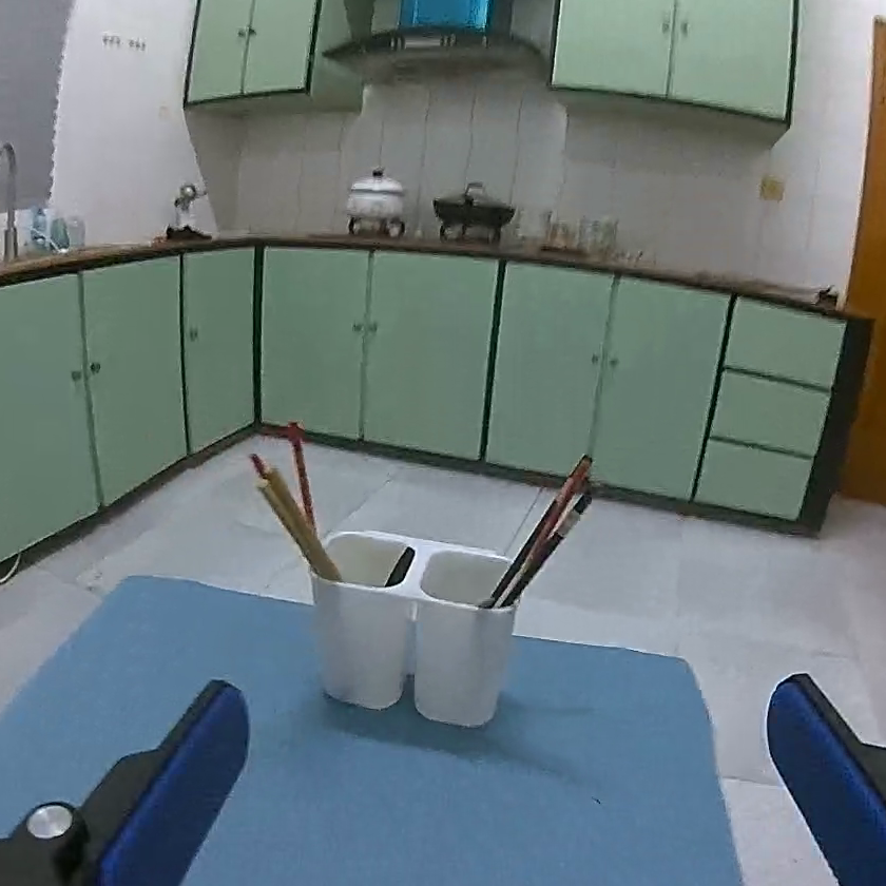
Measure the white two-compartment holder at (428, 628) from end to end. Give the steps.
Physical span ≈ 14.5 cm
Edge pixels: (315, 608), (511, 645)
Apparent span = √((511 - 315)² + (645 - 608)²) = 199 px
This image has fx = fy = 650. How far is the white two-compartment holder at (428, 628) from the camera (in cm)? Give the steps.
Distance from the camera = focal length · physical span / apparent span = 650 · 14.5 / 199 = 47.4 cm
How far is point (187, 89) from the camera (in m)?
2.08
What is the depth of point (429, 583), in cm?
47.3
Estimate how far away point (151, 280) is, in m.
1.66
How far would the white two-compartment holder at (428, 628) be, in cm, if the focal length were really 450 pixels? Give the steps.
Distance from the camera = focal length · physical span / apparent span = 450 · 14.5 / 199 = 32.8 cm
